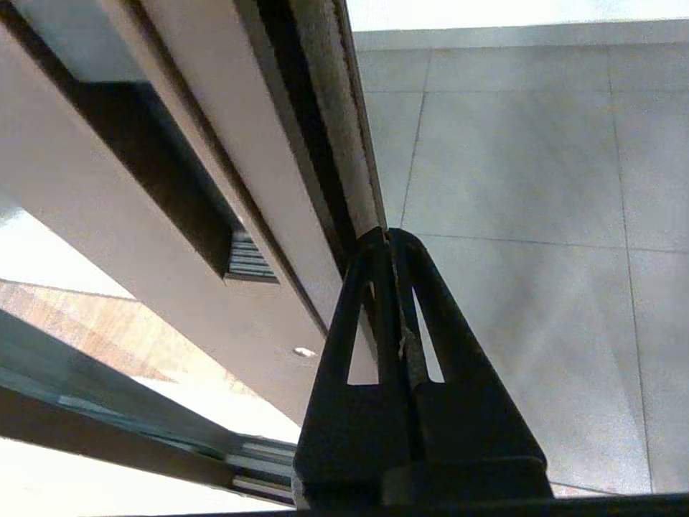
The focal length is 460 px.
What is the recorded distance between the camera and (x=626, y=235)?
1.305 metres

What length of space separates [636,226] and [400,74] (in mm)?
987

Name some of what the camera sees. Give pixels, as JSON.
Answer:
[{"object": "weatherstrip", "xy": [343, 122]}]

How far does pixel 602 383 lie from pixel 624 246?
40.2cm

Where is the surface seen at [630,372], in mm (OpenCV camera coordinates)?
(720, 287, 1148)

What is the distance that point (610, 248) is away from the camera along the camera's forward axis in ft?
4.257

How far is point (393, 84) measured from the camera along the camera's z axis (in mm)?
1754

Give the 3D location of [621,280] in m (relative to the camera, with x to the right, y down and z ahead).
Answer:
(0.759, 0.061, 1.253)

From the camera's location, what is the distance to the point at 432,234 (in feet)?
4.724

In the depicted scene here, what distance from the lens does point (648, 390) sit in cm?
112.2

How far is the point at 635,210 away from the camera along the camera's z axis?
1.331 m

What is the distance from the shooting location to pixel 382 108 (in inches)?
66.81

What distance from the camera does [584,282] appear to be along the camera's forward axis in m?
1.271

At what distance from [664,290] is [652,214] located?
0.775 feet
